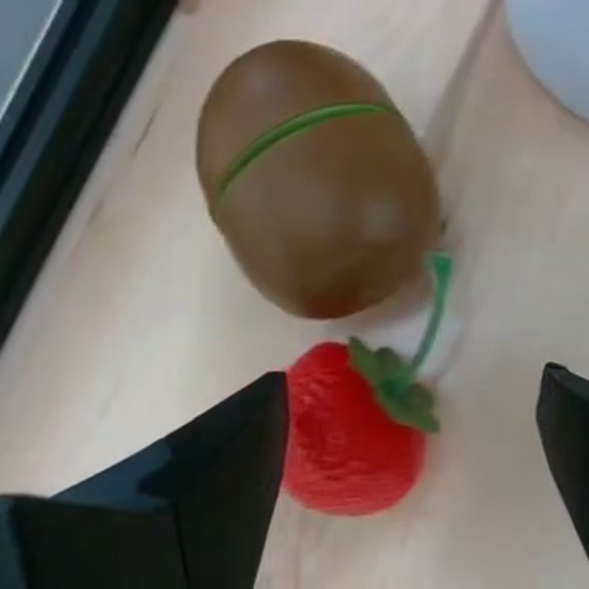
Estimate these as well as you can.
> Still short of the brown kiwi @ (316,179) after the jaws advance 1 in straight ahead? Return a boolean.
False
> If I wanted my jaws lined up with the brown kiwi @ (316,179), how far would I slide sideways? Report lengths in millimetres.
19 mm left
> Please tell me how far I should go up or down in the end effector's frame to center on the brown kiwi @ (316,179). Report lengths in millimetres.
42 mm up
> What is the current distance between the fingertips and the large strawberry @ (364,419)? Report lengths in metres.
0.012 m
